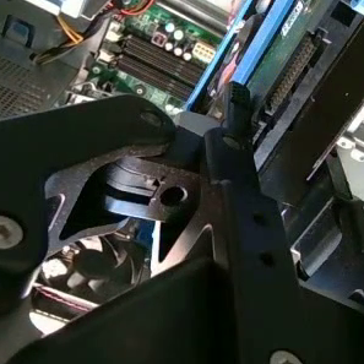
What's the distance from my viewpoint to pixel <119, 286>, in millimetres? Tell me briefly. The range from the camera to pixel <119, 286> is 460 mm.
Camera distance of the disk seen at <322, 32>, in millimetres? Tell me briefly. The disk seen at <322, 32> sits 126 mm from the camera.
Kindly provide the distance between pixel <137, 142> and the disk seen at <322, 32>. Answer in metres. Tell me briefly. Taking depth into account, pixel <137, 142> and the disk seen at <322, 32> are 0.061 m apart.
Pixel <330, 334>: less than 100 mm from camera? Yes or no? yes
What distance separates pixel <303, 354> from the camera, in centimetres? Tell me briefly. Looking through the camera, pixel <303, 354> is about 6.8 cm away.
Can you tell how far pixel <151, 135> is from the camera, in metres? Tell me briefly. Pixel <151, 135> has a depth from the camera of 0.108 m.
